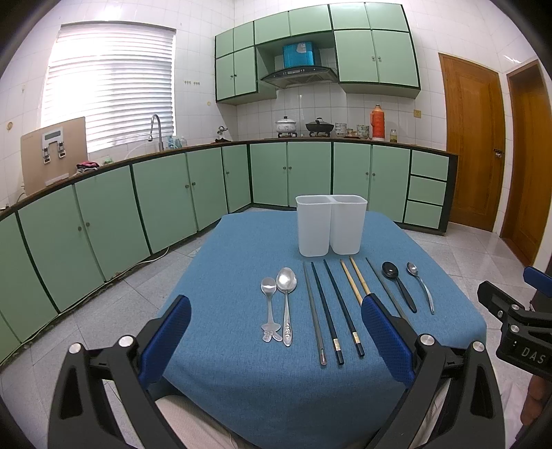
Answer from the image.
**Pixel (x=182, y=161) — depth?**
1.48 m

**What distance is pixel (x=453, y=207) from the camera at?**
1.80 m

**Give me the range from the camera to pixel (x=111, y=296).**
1.03 m

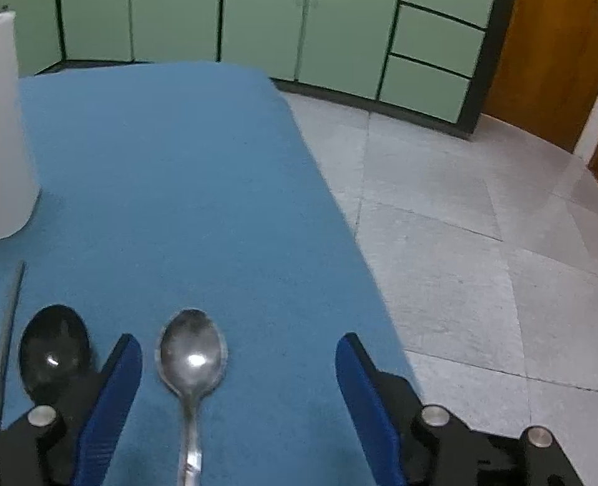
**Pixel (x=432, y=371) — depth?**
0.77 m

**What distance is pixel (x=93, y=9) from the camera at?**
1.45 m

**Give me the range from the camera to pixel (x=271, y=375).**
0.16 m

